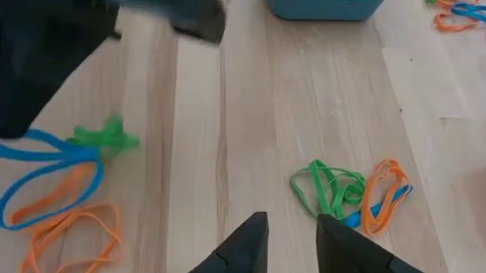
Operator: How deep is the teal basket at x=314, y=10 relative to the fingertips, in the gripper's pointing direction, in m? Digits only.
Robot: 0.302
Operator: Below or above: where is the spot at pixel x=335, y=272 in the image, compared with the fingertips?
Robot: below
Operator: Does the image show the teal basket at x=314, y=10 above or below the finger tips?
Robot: above
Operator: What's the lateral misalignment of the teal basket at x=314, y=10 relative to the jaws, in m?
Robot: right by 0.046
